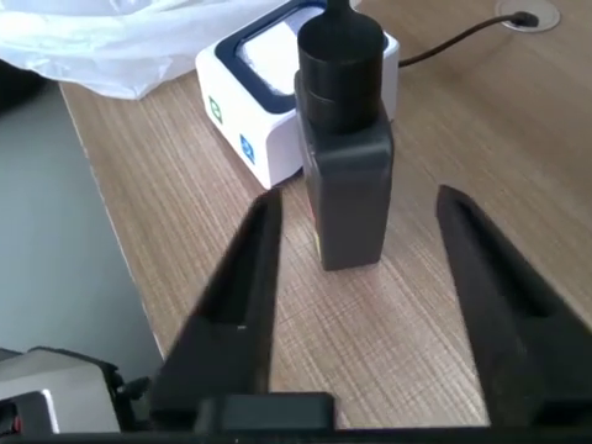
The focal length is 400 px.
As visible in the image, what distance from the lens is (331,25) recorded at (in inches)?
5.66

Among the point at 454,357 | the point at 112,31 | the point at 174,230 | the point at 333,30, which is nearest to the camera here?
the point at 333,30

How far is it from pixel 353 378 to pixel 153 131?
0.726ft

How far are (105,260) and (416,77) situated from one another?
3.274 ft

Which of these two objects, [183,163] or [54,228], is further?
[54,228]

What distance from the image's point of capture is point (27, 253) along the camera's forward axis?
3.738 ft

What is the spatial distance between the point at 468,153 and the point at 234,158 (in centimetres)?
15.8

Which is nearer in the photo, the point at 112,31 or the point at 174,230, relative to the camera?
the point at 174,230

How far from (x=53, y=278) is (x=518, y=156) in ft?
3.78

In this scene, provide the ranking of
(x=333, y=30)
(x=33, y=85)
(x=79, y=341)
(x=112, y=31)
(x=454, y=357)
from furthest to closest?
(x=33, y=85) → (x=79, y=341) → (x=112, y=31) → (x=454, y=357) → (x=333, y=30)

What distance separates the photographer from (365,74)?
0.454 feet

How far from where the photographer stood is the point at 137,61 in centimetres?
32.1

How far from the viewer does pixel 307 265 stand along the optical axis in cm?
23.4

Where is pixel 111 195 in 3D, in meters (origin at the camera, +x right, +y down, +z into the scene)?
(-0.122, -0.018, 0.276)

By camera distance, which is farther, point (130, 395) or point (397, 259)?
point (130, 395)

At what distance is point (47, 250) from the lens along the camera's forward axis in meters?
1.13

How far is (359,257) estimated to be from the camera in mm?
220

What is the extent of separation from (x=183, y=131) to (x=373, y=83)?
19.1 cm

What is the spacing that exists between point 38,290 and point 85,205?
0.25 metres

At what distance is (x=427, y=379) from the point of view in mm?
197

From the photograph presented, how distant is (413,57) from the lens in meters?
0.31

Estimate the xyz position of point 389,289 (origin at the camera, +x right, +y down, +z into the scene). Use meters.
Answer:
(0.052, 0.037, 0.222)

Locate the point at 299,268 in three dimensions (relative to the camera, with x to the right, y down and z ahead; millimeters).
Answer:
(2, 27, 234)
